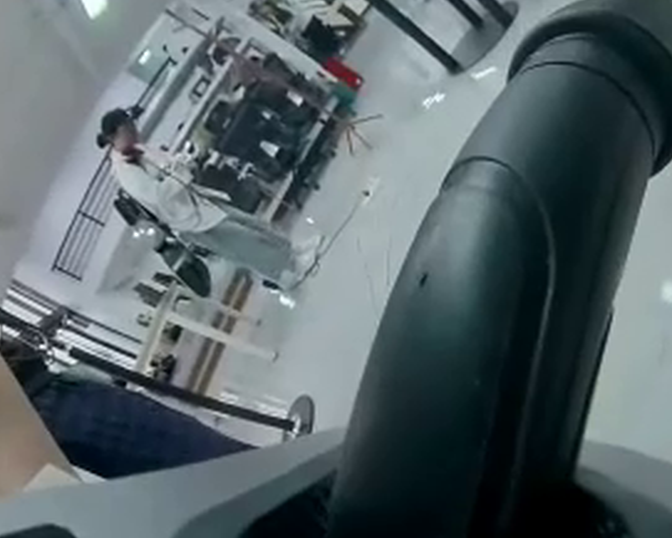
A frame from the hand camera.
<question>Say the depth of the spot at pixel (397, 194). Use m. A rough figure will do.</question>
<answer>1.8</answer>
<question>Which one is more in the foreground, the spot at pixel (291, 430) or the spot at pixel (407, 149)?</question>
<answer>spot at pixel (291, 430)</answer>
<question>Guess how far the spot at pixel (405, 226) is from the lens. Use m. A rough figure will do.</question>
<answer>1.5</answer>
